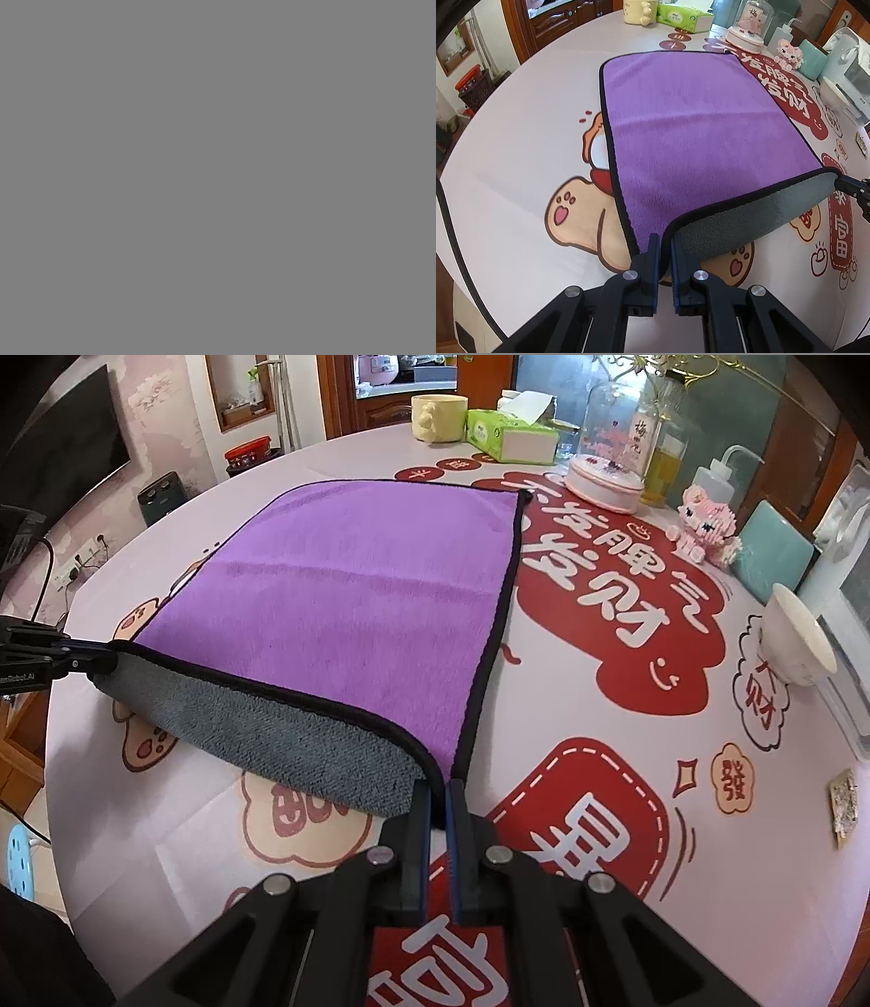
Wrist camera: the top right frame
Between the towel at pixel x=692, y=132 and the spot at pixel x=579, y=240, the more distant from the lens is the towel at pixel x=692, y=132.
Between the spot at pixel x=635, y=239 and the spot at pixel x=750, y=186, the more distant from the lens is the spot at pixel x=750, y=186.
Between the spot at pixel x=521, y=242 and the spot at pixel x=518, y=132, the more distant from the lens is the spot at pixel x=518, y=132.
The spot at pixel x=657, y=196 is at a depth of 17.0 cm.
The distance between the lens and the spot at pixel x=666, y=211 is 16.4 cm.
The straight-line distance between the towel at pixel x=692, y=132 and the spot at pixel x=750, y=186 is 9.0 cm.
